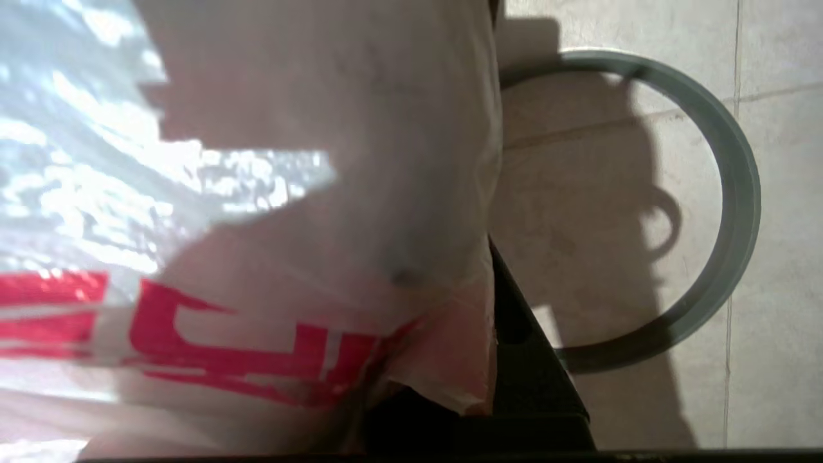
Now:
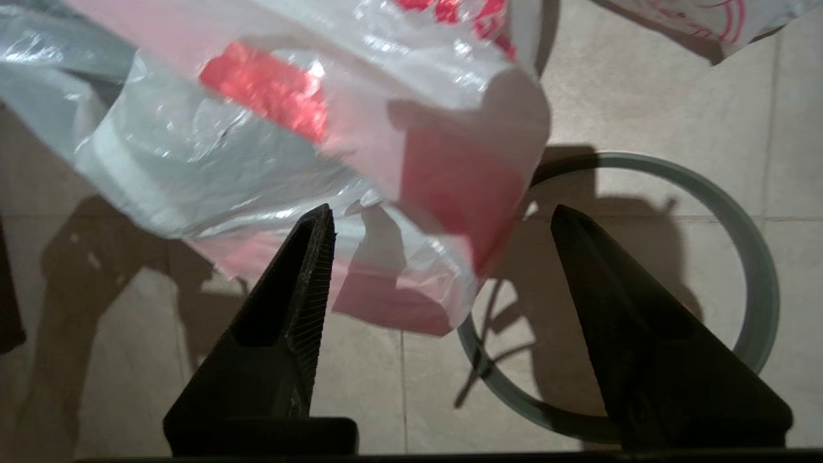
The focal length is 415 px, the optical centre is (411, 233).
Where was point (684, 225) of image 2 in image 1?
[652, 125]
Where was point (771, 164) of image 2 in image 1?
[743, 31]
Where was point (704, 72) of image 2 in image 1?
out of view
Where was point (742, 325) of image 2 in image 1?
[720, 227]
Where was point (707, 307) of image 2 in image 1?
[683, 212]
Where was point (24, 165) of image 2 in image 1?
out of view
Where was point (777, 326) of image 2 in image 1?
[757, 220]
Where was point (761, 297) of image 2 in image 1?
[739, 192]
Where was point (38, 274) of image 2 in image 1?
out of view
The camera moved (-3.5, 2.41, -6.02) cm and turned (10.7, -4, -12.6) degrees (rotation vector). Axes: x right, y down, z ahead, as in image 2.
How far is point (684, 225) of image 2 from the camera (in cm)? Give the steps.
Same point in image 1: (652, 125)
Lens distortion: small
With the camera's turn undone = (652, 125) rotated by (-10.7, 4, 12.6) degrees = (697, 260)
Disparity in y = 260 − 225 = 35 px
Pixels from centre = 260 − 233 = 27 px
Depth = (focal length × move down − pixels from centre × move ahead) / disparity = (415 × 2.41 − 27 × (-6.02)) / 35 = (1000.15 − (-162.54)) / 35 = 1162.69 / 35 = 33.2 cm
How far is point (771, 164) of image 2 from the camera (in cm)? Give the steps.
Same point in image 1: (743, 31)
Lens distortion: small
With the camera's turn undone = (743, 31) rotated by (-10.7, 4, 12.6) degrees = (801, 188)
Disparity in x = 801 − 771 = 30 px
Pixels from centre = 801 − 411 = 390 px
Depth = (focal length × move right − pixels from centre × move ahead) / disparity = (415 × (-3.5) − 390 × (-6.02)) / 30 = (-1452.5 − (-2347.8)) / 30 = 895.3 / 30 = 29.8 cm
